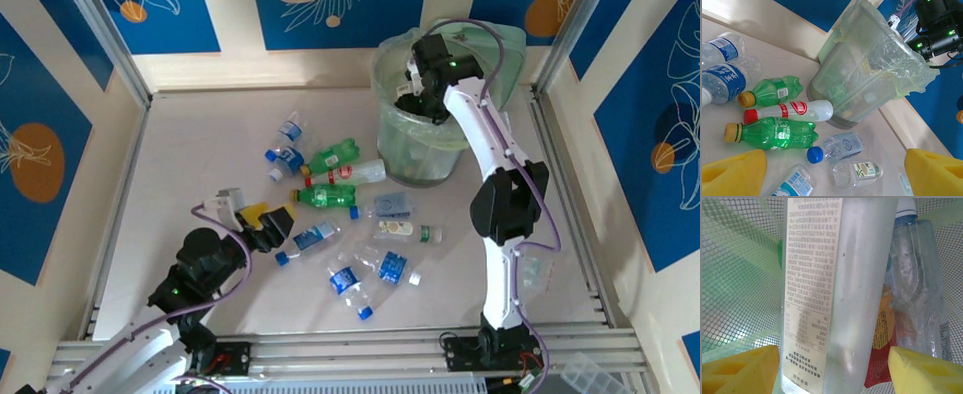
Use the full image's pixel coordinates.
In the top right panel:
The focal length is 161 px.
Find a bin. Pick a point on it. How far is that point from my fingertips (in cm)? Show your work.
Where the fingertips would meet: at (835, 157), depth ≈ 9.4 cm
Bin: at (864, 82), depth ≈ 38.6 cm
Ahead = object depth − fingertip depth = 38.6 − 9.4 = 29.2 cm
Right of the fingertips ≈ 7.6 cm
Down from the fingertips ≈ -7.2 cm
Total distance = √(ahead² + right² + down²) = √(29.2² + 7.6² + (-7.2)²) = 31.0 cm
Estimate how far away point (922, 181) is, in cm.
7.6
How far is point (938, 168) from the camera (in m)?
0.07
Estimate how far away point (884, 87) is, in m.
0.39
